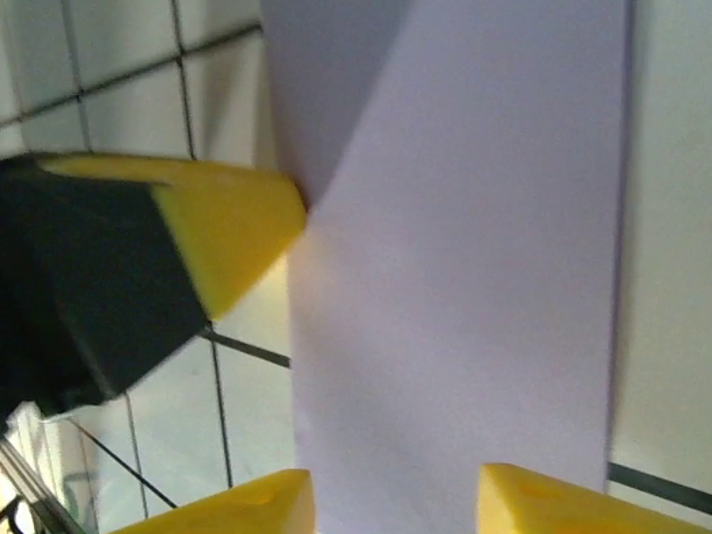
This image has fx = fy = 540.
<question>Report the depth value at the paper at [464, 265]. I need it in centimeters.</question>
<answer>about 11.8cm</answer>
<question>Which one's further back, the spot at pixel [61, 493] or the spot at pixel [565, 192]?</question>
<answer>the spot at pixel [61, 493]</answer>
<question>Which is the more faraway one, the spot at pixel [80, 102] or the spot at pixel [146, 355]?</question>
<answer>the spot at pixel [80, 102]</answer>
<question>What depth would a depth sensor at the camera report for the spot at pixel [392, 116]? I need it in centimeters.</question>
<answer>about 12.6cm</answer>
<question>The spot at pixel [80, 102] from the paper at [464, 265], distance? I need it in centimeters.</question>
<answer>about 22.4cm</answer>
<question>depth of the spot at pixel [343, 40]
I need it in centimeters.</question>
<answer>about 13.4cm</answer>
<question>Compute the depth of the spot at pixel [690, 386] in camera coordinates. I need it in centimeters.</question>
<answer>about 8.7cm</answer>
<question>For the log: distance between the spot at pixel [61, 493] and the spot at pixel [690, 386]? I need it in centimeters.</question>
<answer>about 49.4cm</answer>
